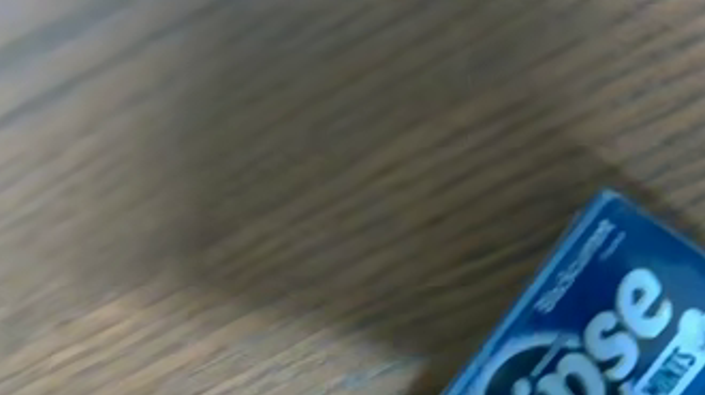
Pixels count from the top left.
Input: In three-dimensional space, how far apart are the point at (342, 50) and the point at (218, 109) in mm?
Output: 35 mm
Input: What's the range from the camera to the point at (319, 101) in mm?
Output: 171 mm
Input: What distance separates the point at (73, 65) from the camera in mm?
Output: 190 mm
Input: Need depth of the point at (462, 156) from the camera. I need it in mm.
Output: 161 mm
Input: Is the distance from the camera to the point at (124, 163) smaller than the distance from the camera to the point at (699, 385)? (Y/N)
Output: N
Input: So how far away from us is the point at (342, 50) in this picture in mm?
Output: 171 mm
